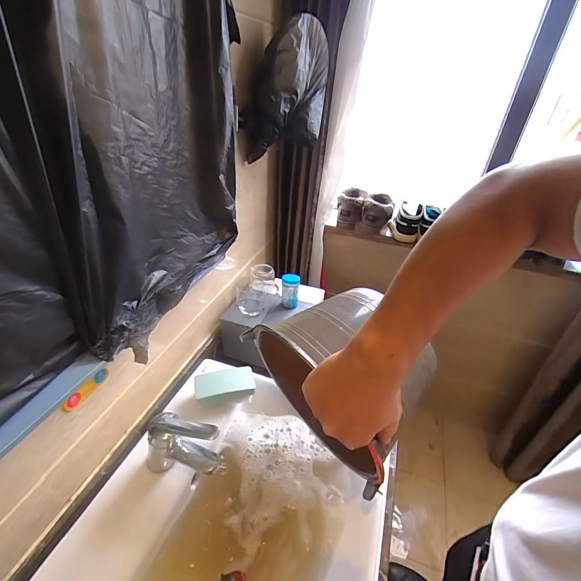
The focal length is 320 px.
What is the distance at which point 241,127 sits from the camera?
0.773 m

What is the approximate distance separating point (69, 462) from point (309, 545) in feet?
1.304

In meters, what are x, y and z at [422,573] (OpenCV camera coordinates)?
(0.437, 0.937, 1.072)

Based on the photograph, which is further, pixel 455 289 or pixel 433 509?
pixel 433 509

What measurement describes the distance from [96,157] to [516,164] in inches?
60.09

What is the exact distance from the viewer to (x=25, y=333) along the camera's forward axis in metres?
0.375

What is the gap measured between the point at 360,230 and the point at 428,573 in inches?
46.08

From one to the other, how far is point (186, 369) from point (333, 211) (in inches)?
32.97

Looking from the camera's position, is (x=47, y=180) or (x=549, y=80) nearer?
(x=47, y=180)

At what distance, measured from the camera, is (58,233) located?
38.2 cm

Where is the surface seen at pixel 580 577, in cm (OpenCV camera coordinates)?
(19.8, 19.6, 22.1)

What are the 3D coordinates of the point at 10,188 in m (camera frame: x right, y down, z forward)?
(-0.284, -0.103, 0.328)

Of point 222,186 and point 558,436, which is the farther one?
point 558,436

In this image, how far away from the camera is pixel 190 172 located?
609 millimetres

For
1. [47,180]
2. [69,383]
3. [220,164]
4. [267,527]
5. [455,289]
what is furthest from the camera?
[220,164]

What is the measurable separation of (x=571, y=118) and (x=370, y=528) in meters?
1.564

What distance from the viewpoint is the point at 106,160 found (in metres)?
0.408

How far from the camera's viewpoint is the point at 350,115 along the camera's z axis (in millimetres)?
957

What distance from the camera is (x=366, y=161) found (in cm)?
104.7

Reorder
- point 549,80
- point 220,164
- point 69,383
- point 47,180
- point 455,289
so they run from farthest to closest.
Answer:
point 549,80, point 220,164, point 69,383, point 47,180, point 455,289

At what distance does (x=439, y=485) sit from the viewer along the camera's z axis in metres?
1.310

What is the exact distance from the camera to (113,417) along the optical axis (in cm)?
58.3

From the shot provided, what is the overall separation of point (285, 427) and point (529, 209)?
534 mm
